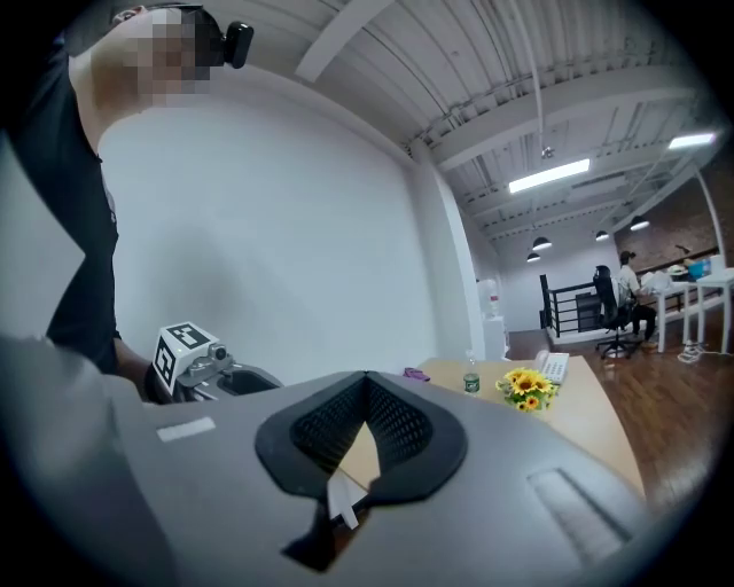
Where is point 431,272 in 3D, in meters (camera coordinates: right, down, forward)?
(0.574, -0.150, 1.506)

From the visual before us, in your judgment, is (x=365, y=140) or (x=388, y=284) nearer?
(x=388, y=284)

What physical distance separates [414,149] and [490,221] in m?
3.76

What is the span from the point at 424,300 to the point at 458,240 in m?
0.70

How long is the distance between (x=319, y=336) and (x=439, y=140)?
93.63 inches

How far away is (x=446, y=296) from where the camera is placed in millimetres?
1435

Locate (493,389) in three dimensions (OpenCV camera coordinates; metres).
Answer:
(0.570, 0.457, 0.619)

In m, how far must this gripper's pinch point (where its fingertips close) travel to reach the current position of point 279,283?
0.61

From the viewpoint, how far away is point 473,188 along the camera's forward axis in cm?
256.9

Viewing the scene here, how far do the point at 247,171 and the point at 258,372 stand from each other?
0.79 meters

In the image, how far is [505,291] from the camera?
4.71 meters

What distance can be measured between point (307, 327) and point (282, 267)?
25.6 cm

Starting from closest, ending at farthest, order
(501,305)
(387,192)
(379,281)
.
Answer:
(379,281)
(387,192)
(501,305)

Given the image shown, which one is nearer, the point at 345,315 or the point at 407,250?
the point at 345,315

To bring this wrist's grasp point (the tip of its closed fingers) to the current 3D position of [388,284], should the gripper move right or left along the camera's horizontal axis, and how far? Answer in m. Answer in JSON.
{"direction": "right", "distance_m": 0.129}

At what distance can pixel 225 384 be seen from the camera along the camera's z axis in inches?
7.17

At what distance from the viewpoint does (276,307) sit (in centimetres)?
59.2

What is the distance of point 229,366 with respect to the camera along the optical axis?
210 millimetres

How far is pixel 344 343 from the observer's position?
76.6cm

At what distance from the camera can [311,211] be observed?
760 mm

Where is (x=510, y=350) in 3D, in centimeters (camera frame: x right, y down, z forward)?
(278.6, 120.3, 271.1)

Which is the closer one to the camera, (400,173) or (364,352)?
(364,352)

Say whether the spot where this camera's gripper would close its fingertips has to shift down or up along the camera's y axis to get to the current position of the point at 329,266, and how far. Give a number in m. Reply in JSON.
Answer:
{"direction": "up", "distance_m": 0.156}

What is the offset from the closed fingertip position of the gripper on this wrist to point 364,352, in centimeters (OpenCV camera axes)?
(-1.4, 26.7, 72.9)

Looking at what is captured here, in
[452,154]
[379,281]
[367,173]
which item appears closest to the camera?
[379,281]

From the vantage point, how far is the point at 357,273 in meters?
0.89

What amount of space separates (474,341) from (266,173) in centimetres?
184.4
